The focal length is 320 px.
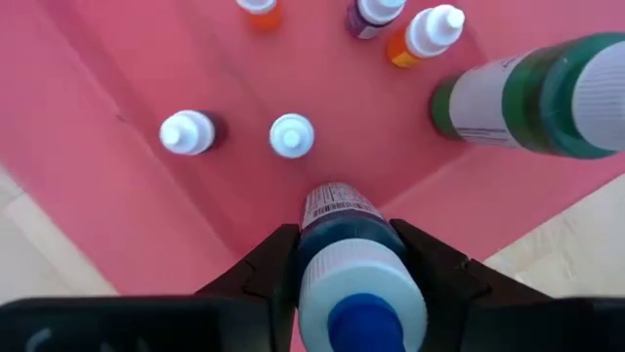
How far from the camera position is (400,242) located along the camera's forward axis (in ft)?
0.280

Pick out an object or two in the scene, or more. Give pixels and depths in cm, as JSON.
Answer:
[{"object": "orange bottle", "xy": [424, 35], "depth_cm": 12.2}, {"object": "larger green bottle", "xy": [532, 93], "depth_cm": 9.1}, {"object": "blue food coloring bottle", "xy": [354, 263], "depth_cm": 6.9}]

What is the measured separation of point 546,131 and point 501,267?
0.402 feet

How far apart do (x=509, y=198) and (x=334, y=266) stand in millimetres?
151

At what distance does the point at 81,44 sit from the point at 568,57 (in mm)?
192

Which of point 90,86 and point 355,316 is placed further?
point 90,86

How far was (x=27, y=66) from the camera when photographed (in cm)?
15.0

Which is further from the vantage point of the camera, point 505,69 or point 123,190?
point 123,190

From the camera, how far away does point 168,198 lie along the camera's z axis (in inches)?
6.49

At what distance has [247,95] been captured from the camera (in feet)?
0.519

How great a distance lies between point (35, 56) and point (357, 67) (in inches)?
6.08

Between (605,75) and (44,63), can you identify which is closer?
(605,75)

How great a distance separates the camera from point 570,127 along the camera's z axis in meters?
0.083

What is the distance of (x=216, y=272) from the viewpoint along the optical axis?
0.570 feet

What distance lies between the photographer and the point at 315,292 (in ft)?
0.223

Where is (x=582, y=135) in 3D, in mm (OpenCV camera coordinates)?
(71, -11, 82)

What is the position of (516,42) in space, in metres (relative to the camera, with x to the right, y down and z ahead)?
(0.105, -0.069, 0.161)

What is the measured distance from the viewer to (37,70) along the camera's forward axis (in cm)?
15.0
